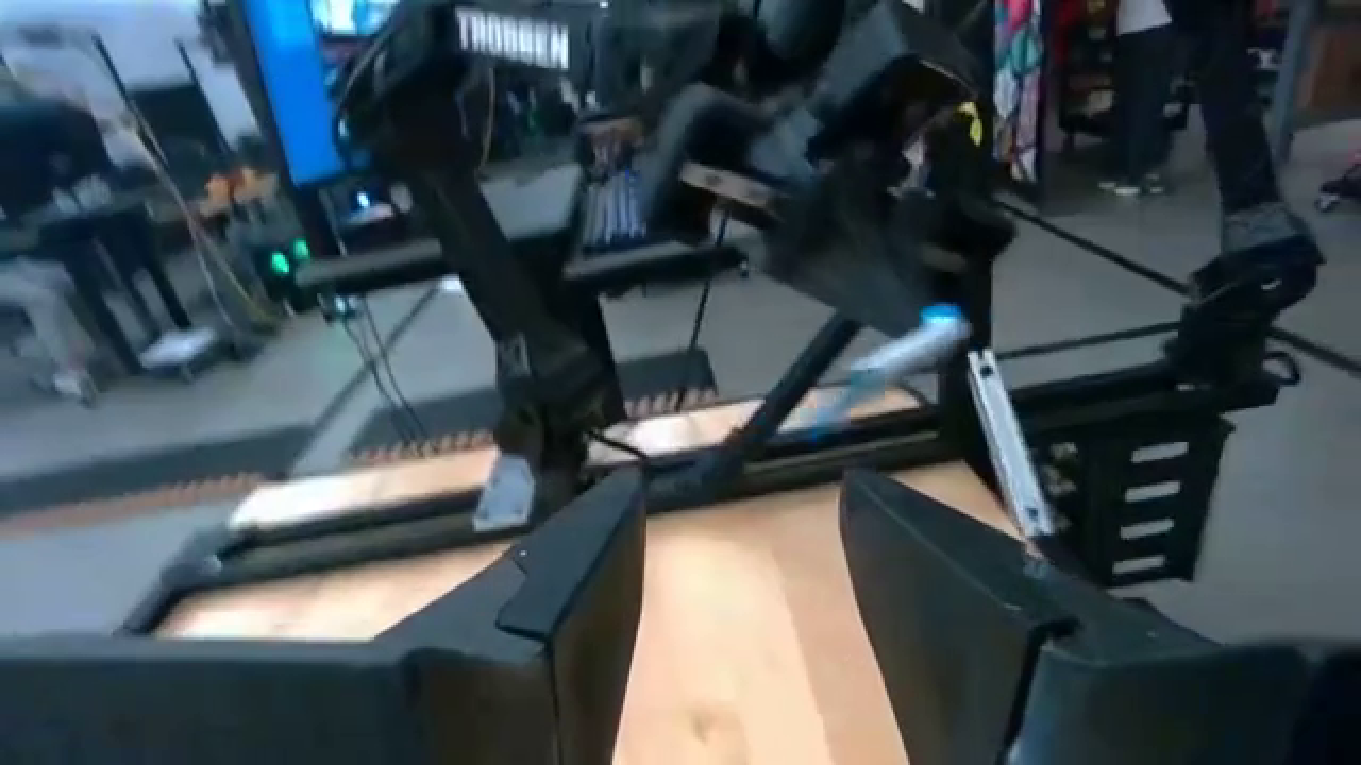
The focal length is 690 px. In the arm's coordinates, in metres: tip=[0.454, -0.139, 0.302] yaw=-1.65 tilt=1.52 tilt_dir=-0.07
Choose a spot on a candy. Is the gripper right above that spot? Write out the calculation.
Candy: pixel (917, 336)
Where the gripper would land: below the picture
Offset right in the picture ≈ 0.071 m
Offset up in the picture ≈ 0.151 m
Picture right, in the arm's axes = (cos(yaw), sin(yaw)) = (cos(-1.65), sin(-1.65)) = (-0.079, -0.997)
Picture up, in the arm's axes = (-sin(yaw), cos(yaw)) = (0.997, -0.079)
Move = offset right * picture right + offset up * picture up = 0.071 * (-0.079, -0.997) + 0.151 * (0.997, -0.079) = (0.145, -0.083) m
Goal = tip + move = (0.454, -0.139) + (0.145, -0.083) = (0.599, -0.222) m
Length of the move = sqrt(0.145^2 + (-0.083)^2) = 0.167 m
Lined up (within 0.02 m)? 0.167 >= 0.02, so no
